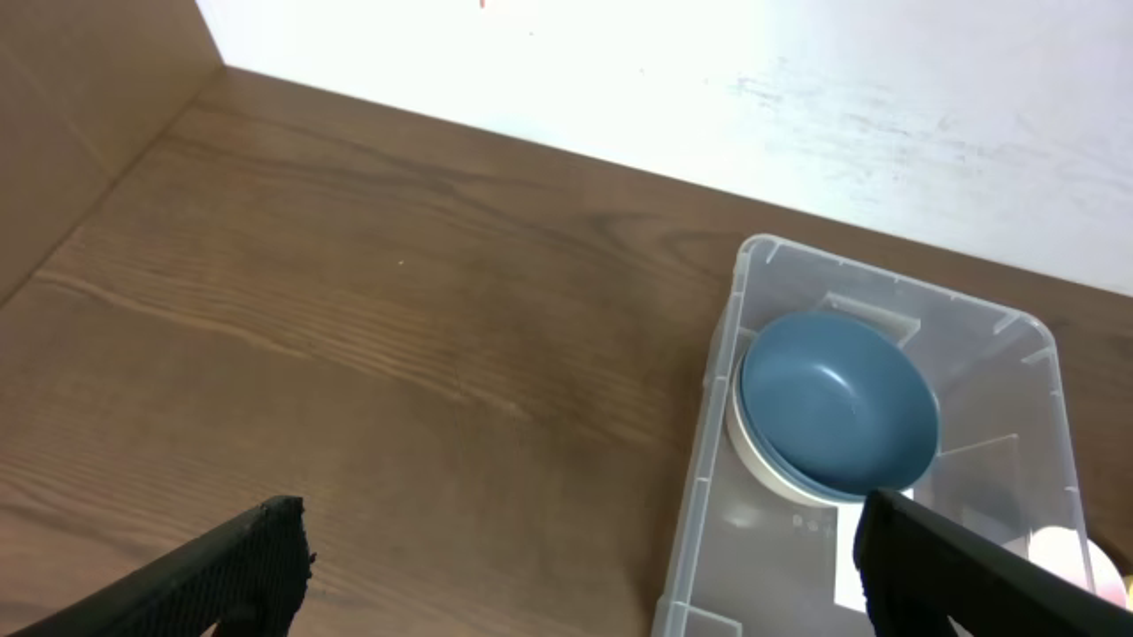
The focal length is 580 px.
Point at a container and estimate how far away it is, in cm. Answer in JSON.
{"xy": [762, 563], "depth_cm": 49.2}
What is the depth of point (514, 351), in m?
0.57
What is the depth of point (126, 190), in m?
0.62
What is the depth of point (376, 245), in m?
0.62
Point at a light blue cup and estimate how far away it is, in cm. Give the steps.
Pixel: (836, 414)
Edges: (834, 314), (834, 503)
Size in pixels = 503 - 314 = 189 px
Actual size: about 15.9 cm
Distance = focal length * actual size / size in pixels = 580 * 15.9 / 189 = 48.8 cm
